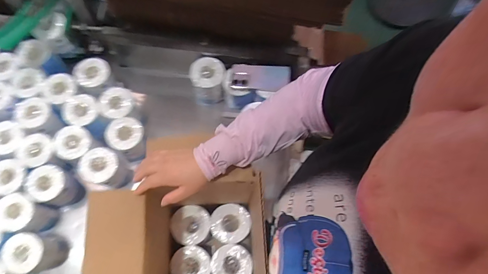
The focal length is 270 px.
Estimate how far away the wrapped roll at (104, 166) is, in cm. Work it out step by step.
Edge pixels: (75, 170), (132, 170)
Real size across the view ≈ 16.8 cm
Apparent size = 132 - 75 = 57 px
Depth = focal length × real size / apparent size = 270 × 16.8 / 57 = 79.6 cm
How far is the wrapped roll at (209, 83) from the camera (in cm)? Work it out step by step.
Edge pixels: (207, 56), (207, 104)
Real size across the view ≈ 15.5 cm
Apparent size = 104 - 56 = 48 px
Depth = focal length × real size / apparent size = 270 × 15.5 / 48 = 87.2 cm
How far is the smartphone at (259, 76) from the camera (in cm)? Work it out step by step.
Edge pixels: (229, 77), (290, 79)
Real size across the view ≈ 18.1 cm
Apparent size = √((290 - 229)² + (79 - 77)²) = 61 px
Depth = focal length × real size / apparent size = 270 × 18.1 / 61 = 80.1 cm
